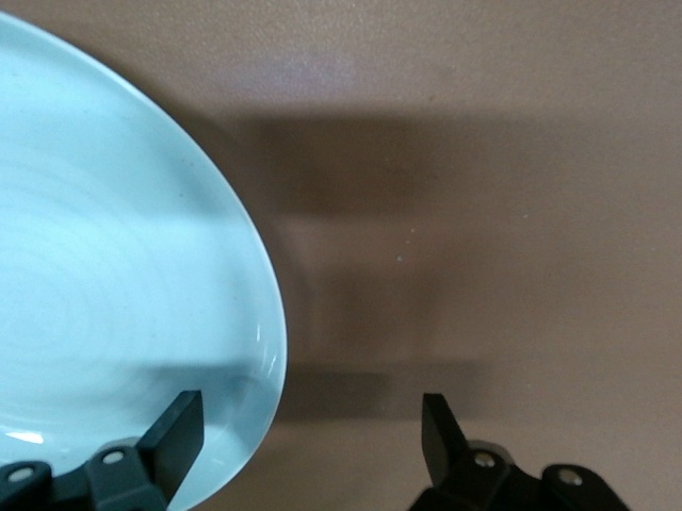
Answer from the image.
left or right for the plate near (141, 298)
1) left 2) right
1) left
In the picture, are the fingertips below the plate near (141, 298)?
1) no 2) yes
2) yes
